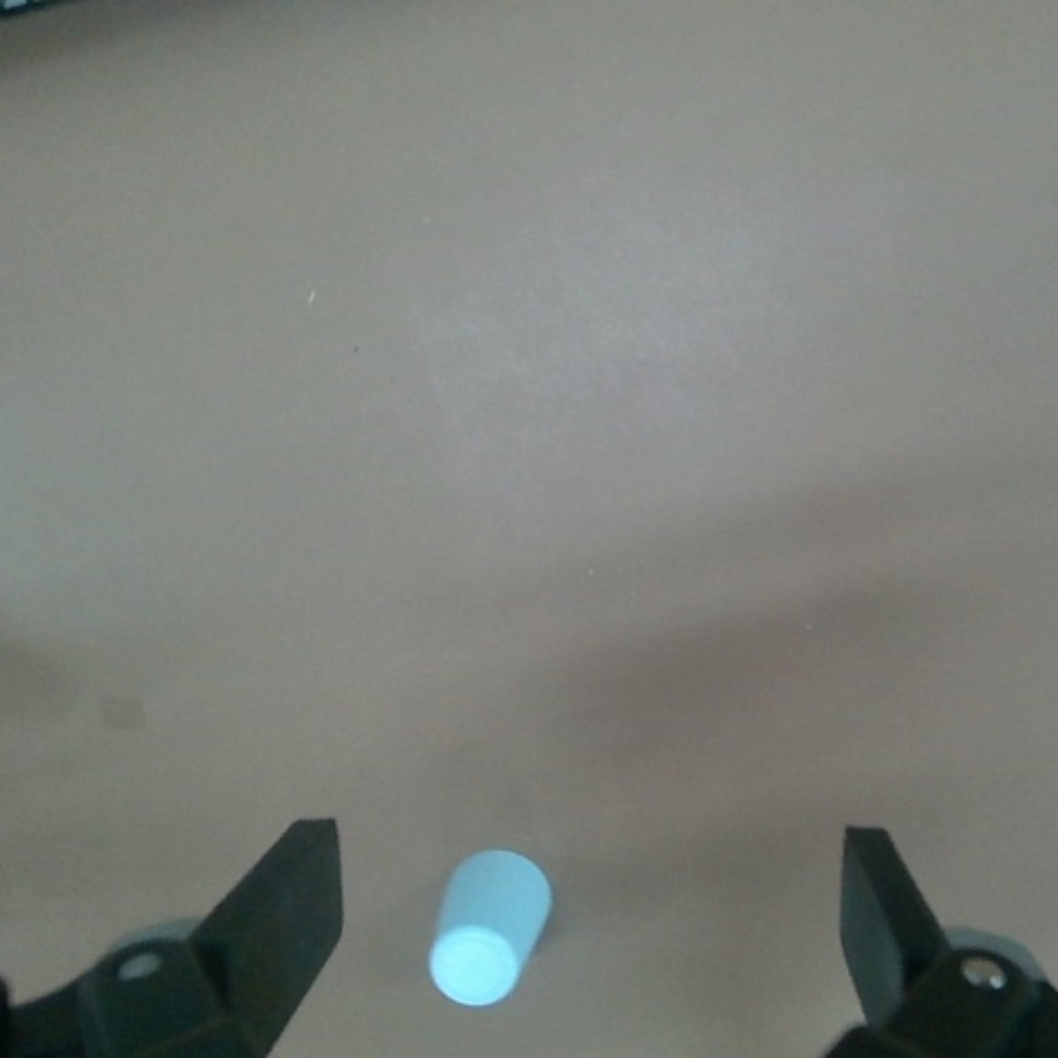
Operator: Locate the blue cup with one point.
Robot: (490,929)
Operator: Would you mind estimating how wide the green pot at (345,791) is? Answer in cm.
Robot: I can't tell, because I don't see any green pot.
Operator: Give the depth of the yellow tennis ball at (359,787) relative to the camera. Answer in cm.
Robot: I can't see the yellow tennis ball here.
